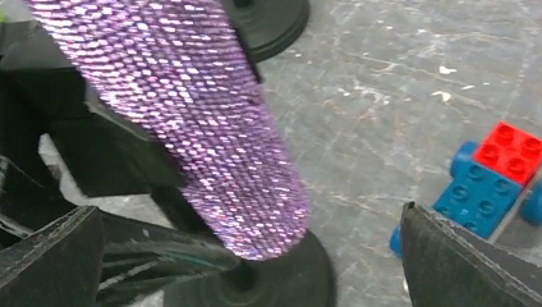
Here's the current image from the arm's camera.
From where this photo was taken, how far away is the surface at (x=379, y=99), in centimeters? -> 41.5 cm
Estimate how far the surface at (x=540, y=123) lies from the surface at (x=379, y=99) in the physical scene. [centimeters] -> 11.0 cm
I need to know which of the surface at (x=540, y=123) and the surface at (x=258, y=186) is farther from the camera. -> the surface at (x=540, y=123)
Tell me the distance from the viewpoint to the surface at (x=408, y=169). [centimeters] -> 37.6 cm
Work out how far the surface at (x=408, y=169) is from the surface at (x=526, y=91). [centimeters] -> 10.2 cm
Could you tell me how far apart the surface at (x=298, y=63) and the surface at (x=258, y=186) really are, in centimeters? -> 27.8 cm
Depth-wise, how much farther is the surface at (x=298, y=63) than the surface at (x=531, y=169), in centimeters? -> 14.8 cm
